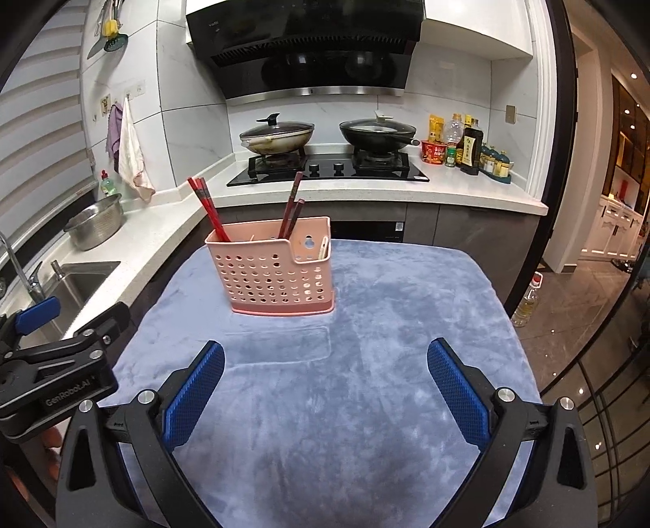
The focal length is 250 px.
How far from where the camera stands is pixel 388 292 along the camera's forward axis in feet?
1.431

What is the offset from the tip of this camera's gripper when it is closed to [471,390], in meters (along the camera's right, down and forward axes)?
(0.050, 0.005, -0.058)

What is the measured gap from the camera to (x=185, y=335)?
38.1cm

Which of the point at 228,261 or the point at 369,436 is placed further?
the point at 228,261

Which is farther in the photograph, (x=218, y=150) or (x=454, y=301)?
(x=218, y=150)

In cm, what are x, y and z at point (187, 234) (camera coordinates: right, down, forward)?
(-41.4, -11.3, 66.2)

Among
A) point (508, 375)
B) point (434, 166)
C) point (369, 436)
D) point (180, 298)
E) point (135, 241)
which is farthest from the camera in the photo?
point (434, 166)

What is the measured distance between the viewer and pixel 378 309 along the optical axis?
406mm

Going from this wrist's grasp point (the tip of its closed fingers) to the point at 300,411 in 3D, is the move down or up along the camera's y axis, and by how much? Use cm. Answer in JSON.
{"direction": "down", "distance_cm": 13.6}

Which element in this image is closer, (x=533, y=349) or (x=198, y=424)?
(x=198, y=424)

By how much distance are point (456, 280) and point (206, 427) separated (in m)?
0.496

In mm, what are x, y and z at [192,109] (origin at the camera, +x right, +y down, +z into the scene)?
(-554, -678, 768)

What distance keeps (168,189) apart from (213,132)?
1.374ft

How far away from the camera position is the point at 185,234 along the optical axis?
0.655 m

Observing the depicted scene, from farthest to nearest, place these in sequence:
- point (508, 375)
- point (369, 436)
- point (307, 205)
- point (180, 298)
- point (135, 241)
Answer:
point (307, 205)
point (135, 241)
point (180, 298)
point (508, 375)
point (369, 436)

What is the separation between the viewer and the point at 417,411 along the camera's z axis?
10.34 inches

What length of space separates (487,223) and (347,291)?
71.0 cm

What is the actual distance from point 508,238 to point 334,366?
0.933 m

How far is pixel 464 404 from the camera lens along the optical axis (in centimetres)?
7.2

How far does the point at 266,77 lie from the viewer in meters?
0.886

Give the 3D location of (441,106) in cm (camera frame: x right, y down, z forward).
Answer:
(60.4, -87.7, 100.9)

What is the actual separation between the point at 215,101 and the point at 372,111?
79.2 cm

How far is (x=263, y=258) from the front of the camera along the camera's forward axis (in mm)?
351

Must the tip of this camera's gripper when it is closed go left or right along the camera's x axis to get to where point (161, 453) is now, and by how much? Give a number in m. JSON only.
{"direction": "left", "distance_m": 0.045}

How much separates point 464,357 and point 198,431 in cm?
38.2

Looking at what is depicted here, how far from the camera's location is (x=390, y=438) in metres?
0.240

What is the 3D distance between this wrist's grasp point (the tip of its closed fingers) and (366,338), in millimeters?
246
